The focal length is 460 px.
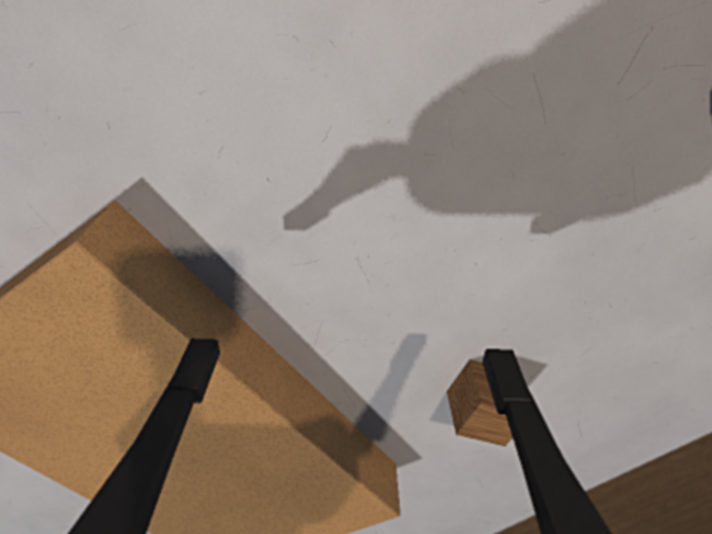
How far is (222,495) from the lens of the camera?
0.27 meters

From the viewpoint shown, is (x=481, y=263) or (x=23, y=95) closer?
(x=23, y=95)

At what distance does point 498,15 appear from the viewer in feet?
0.52

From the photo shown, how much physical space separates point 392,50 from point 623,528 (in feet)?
9.03

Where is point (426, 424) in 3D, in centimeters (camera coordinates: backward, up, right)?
(-28.6, -9.7, 4.3)

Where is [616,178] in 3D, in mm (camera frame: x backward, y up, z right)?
(-194, 37, 109)

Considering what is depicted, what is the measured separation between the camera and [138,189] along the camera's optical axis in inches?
7.63

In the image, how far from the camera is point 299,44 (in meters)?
0.16

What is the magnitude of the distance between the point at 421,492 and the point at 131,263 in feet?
0.84

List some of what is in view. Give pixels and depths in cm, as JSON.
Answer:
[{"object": "box", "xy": [112, 362], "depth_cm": 20.3}, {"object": "block", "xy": [475, 408], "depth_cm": 23.3}]

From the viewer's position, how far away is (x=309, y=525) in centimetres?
28.5

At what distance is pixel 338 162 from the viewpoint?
0.616 feet

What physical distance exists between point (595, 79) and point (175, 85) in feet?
0.51

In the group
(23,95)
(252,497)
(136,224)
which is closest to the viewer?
(23,95)

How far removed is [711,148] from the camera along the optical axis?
0.612 feet

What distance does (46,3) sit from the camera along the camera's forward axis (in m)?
0.15

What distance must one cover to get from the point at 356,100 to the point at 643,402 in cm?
24.4

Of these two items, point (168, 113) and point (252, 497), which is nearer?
point (168, 113)
